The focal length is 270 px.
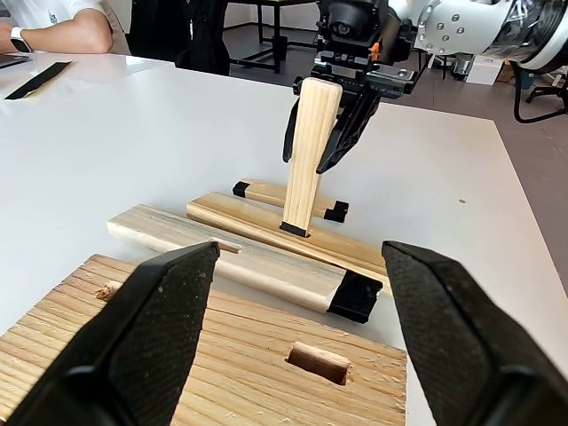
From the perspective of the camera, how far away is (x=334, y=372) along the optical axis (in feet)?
0.532

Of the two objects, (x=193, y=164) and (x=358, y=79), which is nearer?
(x=358, y=79)

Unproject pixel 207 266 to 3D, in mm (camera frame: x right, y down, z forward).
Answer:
(-29, 12, 89)

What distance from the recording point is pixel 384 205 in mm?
310

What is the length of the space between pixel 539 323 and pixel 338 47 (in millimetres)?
260

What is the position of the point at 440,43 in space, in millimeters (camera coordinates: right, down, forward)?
(140, -178, 256)

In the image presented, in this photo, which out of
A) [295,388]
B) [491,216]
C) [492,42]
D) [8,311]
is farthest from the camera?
[491,216]

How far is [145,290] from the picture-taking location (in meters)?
0.062

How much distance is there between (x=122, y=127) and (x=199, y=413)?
43.9cm

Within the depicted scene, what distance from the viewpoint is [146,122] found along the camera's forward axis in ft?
1.439

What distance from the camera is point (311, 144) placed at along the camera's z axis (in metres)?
0.205

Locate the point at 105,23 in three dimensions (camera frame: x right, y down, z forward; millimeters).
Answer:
(-519, -570, 735)

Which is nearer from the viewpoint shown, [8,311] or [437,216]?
[8,311]

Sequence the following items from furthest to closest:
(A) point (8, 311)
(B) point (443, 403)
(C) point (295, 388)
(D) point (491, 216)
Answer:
(D) point (491, 216) → (A) point (8, 311) → (C) point (295, 388) → (B) point (443, 403)

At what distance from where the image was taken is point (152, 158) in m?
0.359

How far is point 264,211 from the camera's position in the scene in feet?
0.878

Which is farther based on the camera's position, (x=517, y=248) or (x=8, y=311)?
(x=517, y=248)

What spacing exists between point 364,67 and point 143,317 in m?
0.210

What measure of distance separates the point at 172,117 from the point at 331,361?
459 millimetres

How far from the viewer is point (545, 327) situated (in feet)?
0.681

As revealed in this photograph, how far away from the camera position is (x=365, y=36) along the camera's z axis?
0.600 ft

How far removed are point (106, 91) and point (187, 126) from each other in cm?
23.8

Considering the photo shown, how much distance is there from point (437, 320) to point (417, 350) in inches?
0.53
